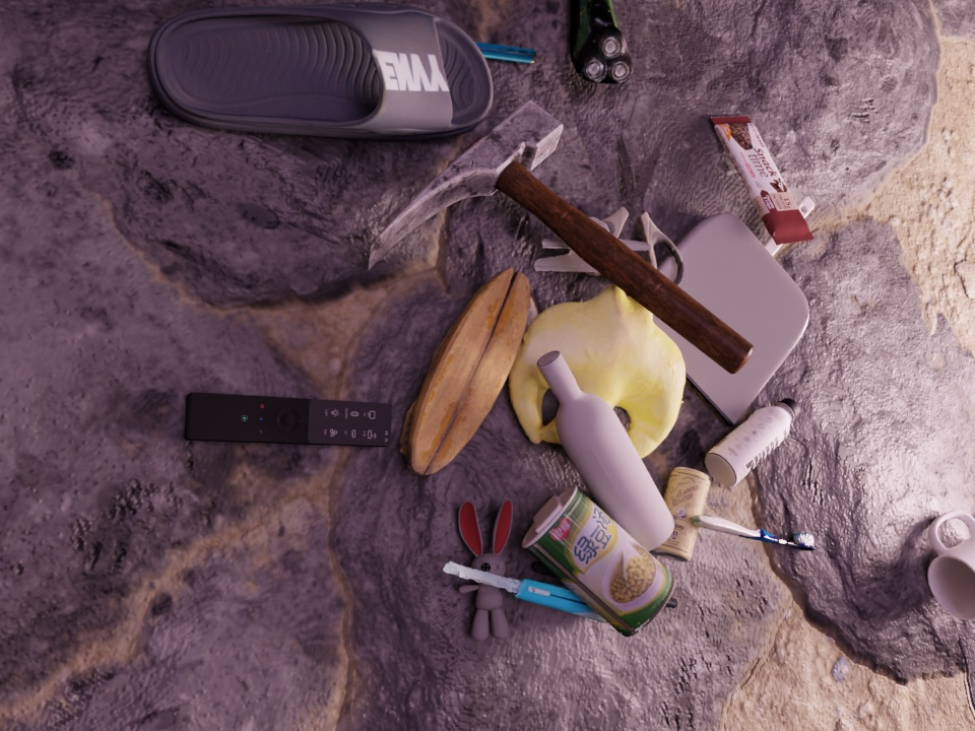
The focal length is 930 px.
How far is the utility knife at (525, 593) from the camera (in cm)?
76.2
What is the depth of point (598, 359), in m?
0.79
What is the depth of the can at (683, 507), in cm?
85.6
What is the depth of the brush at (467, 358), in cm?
76.9
